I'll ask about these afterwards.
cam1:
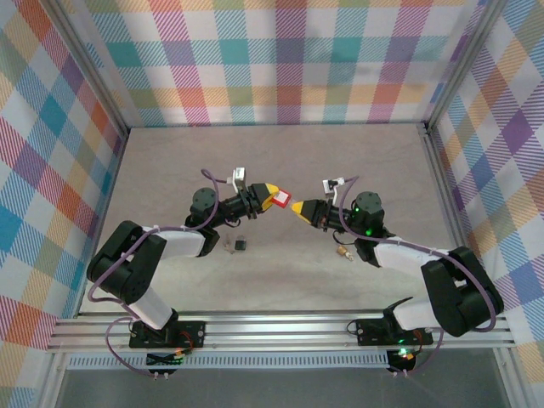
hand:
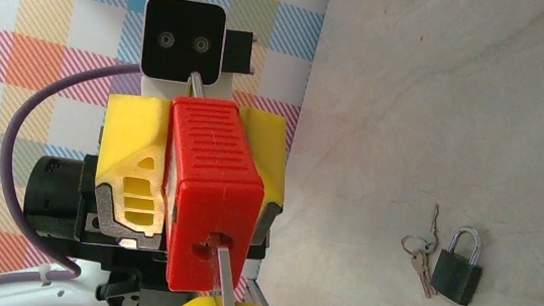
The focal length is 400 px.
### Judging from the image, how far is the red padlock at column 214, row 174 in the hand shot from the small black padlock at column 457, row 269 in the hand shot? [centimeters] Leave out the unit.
25.2

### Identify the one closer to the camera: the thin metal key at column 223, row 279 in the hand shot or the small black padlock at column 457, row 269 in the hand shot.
thin metal key

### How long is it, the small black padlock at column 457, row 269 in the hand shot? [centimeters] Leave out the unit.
5.1

